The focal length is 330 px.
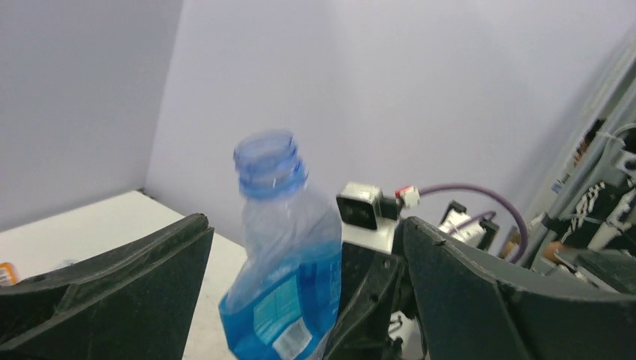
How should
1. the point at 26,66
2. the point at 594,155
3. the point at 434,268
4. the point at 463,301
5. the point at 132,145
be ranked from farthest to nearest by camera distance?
the point at 132,145, the point at 594,155, the point at 26,66, the point at 434,268, the point at 463,301

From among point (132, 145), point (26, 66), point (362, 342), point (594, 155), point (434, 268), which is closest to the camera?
point (434, 268)

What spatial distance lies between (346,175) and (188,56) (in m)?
0.540

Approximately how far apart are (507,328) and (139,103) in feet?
3.175

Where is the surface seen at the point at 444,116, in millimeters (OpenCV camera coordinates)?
(310, -163, 782)

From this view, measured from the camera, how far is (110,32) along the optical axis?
69.0cm

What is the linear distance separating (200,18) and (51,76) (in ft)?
1.274

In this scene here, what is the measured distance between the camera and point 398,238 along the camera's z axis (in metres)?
0.328

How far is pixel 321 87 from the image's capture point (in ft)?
2.689

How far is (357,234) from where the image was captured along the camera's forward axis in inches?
12.66

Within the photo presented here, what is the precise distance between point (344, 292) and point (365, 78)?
2.025 feet

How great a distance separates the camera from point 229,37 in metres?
0.845

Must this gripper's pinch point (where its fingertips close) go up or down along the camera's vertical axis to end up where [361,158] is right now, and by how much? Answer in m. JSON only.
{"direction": "up", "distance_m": 0.082}

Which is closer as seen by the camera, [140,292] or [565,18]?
[140,292]

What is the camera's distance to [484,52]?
0.734 metres

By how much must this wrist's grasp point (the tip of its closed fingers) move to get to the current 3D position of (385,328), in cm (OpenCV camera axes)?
(6.3, 10.4, 12.2)

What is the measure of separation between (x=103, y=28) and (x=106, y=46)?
0.126 ft

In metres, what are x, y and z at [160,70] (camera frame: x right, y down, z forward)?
(-0.421, -0.307, 0.873)

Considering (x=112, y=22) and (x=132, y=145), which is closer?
(x=112, y=22)

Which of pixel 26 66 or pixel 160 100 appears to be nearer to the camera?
pixel 26 66

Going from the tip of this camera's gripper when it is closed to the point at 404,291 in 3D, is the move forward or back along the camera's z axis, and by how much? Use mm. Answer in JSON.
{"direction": "forward", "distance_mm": 208}

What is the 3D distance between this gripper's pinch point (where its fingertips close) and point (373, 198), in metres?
0.164

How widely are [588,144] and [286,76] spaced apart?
2.343 feet

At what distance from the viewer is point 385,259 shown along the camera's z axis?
0.925 feet

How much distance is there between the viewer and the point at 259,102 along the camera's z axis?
865mm

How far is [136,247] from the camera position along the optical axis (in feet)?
0.327

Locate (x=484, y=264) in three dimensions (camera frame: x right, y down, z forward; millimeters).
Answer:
(46, 22, 88)
